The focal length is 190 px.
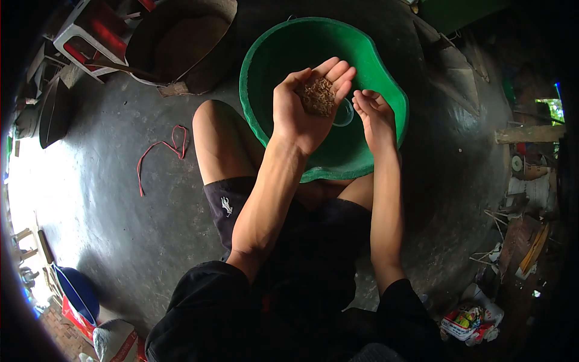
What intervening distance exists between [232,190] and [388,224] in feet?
1.10

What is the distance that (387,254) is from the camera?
0.32m

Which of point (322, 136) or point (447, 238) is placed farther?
point (447, 238)

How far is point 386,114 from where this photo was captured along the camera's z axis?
29.7 cm

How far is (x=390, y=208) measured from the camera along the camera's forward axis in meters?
0.32

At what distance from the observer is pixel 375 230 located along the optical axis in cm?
35.4

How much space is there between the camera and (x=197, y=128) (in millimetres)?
390

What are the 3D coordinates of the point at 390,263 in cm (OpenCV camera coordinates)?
(20.7, 16.8, 30.4)

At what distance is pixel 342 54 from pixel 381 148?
0.39 meters

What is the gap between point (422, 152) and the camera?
2.114 ft

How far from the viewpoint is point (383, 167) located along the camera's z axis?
1.047 ft

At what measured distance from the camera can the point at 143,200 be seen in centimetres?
53.6

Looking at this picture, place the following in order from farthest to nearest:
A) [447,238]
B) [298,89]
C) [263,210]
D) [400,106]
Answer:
[447,238]
[400,106]
[263,210]
[298,89]

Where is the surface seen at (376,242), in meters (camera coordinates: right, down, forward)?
(0.190, 0.132, 0.347)

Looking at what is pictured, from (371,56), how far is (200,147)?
53.0cm

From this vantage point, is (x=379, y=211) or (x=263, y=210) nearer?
(x=263, y=210)

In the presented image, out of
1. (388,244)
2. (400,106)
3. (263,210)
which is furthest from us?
(400,106)

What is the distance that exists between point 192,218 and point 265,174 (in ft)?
1.48

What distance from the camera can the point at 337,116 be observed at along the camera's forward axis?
0.50m

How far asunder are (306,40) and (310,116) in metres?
0.46

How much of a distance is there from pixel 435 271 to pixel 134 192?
1.63 meters

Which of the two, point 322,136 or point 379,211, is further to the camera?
point 379,211

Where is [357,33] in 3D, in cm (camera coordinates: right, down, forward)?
(20.3, -43.1, 38.6)
